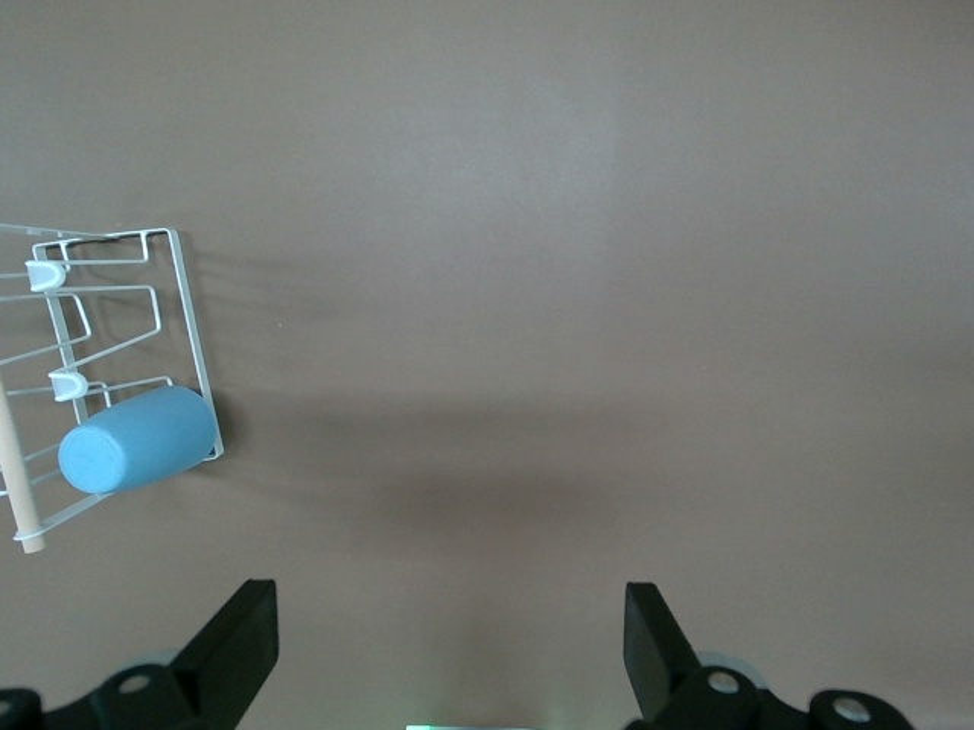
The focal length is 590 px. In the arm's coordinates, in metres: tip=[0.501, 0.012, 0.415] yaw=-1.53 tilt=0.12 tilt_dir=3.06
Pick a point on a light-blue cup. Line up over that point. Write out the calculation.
Light-blue cup: pixel (157, 434)
Going straight down, the gripper lands at: (487, 347)
Error right in the picture ≈ -0.263 m
Error up in the picture ≈ -0.046 m
Picture right, in the arm's axes = (cos(yaw), sin(yaw)) = (cos(-1.53), sin(-1.53)) = (0.041, -0.999)
Picture up, in the arm's axes = (-sin(yaw), cos(yaw)) = (0.999, 0.041)
Move = error right × picture right + error up × picture up = -0.263 × (0.041, -0.999) + (-0.046) × (0.999, 0.041) = (-0.057, 0.261) m
Target = tip + move = (0.501, 0.012) + (-0.057, 0.261) = (0.444, 0.273) m
Length of the move = √((-0.057)² + 0.261²) = 0.267 m
Lined up to begin with (within 0.02 m)? 0.267 ≥ 0.02, so no
